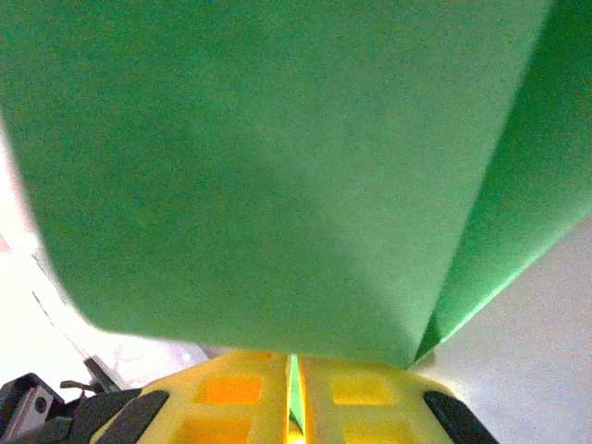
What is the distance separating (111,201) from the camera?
0.257 ft

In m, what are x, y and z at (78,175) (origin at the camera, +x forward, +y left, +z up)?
(0.077, 0.046, 0.010)

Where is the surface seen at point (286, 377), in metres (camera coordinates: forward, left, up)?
(0.069, 0.002, -0.030)

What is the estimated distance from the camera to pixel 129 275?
0.282 feet

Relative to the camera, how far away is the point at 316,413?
58 mm

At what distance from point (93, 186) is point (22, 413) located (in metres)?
0.109

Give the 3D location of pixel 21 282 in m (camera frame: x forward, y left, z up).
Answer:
(0.578, 0.438, -0.097)

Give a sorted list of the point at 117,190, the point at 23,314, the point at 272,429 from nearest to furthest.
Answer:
1. the point at 272,429
2. the point at 117,190
3. the point at 23,314

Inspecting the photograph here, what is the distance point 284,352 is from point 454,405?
3.3 centimetres

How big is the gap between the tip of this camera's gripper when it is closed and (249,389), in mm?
24

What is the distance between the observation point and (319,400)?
0.202 ft

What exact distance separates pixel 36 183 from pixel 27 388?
4.22 inches

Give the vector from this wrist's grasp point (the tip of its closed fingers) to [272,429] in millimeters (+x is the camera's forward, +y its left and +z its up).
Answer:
(-40, 5, 2)

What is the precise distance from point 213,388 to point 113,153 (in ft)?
0.168

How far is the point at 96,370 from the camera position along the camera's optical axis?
434 mm

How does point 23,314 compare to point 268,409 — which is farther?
point 23,314

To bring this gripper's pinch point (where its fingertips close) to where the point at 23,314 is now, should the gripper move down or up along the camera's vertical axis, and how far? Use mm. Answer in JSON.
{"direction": "down", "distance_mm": 118}

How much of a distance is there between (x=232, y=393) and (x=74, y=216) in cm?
5.1

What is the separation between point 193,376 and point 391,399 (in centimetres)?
3.7

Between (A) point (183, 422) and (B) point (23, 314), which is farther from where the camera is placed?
(B) point (23, 314)

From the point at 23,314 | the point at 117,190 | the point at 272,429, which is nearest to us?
the point at 272,429

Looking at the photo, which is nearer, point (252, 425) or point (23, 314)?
point (252, 425)

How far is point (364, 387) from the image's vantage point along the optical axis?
71mm

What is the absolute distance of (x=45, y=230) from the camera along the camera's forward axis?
0.080m

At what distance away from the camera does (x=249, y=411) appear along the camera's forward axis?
0.193 ft

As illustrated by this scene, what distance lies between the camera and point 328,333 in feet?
0.296
